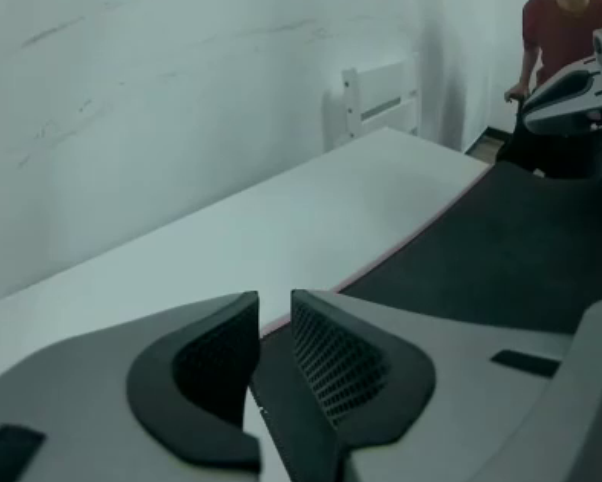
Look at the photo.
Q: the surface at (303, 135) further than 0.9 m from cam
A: Nope
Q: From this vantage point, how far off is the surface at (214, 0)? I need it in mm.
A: Around 224 mm.
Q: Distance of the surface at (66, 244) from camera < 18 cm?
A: Nope
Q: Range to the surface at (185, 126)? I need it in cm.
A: 33.1 cm from the camera.
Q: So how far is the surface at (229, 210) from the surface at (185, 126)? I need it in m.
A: Roughly 0.199 m in a straight line.
